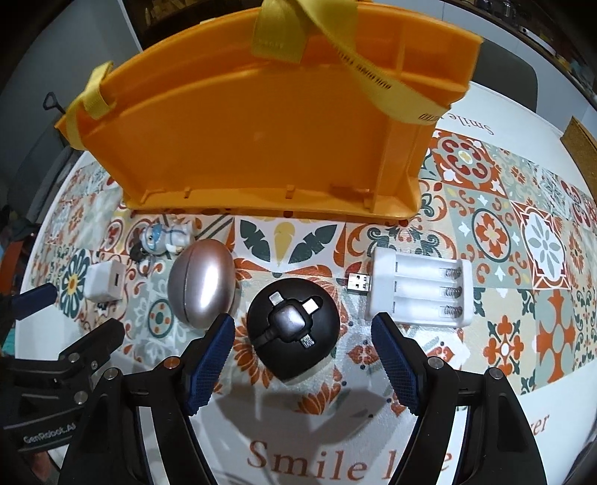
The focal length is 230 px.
<question>Which of the surface at <146, 247> and the surface at <173, 358> is at the greater distance from the camera?</question>
<answer>The surface at <146, 247></answer>
<question>Which of the surface at <407, 162> and the surface at <384, 99> is at the greater distance from the camera?</question>
<answer>The surface at <407, 162></answer>
<question>If I'm looking through this camera, how far away is the surface at <314, 394>? Round it. Write numbers in words.</question>
<answer>Thirteen centimetres</answer>
<question>What's the camera's distance to the surface at <343, 371>? Round it. Write numbers in words.</question>
<answer>Thirteen centimetres</answer>
